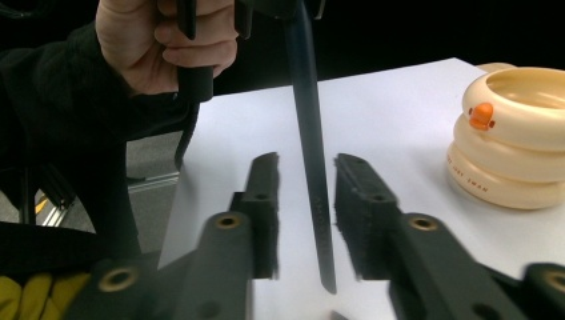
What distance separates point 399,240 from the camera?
0.219ft

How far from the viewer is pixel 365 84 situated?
49.9 centimetres

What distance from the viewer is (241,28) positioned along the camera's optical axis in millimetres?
155

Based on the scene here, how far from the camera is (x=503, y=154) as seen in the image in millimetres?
232

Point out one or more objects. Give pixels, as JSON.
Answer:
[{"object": "dark handle", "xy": [313, 174]}]

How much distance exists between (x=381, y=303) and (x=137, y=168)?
170.8 cm

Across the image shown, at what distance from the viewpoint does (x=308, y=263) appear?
0.242m

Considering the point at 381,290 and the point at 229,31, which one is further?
the point at 381,290

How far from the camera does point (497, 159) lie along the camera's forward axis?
9.31 inches

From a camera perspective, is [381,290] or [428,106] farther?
[428,106]

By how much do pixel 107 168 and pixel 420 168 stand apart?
42.4cm

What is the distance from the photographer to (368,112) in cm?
42.2

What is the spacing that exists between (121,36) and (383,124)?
1.057ft

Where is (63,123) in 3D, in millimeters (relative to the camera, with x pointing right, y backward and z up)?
(-210, -275, 36)

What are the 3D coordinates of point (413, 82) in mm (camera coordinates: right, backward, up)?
(223, -486, 132)

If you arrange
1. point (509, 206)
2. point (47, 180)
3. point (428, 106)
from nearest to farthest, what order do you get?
point (509, 206) → point (428, 106) → point (47, 180)

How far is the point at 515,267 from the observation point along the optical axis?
0.712ft

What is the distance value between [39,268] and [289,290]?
28.7 cm
